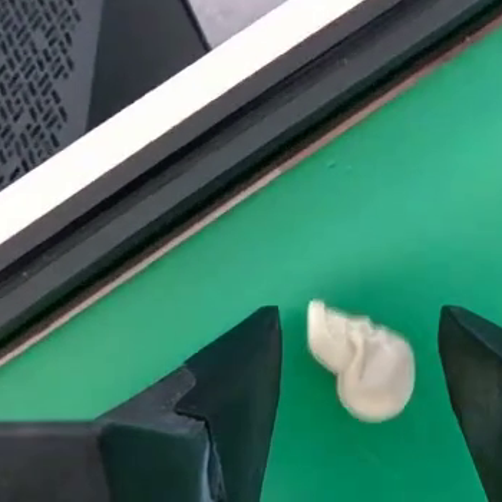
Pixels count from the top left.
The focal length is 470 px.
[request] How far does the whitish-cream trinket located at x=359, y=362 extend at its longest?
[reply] roughly 1.2 in
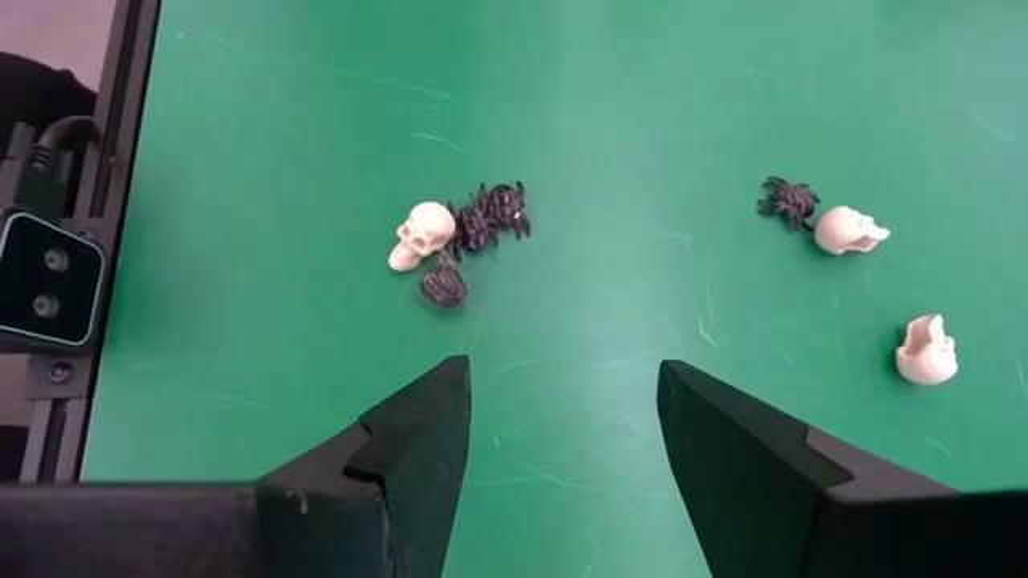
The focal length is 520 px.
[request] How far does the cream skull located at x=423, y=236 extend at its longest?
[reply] roughly 1.4 in
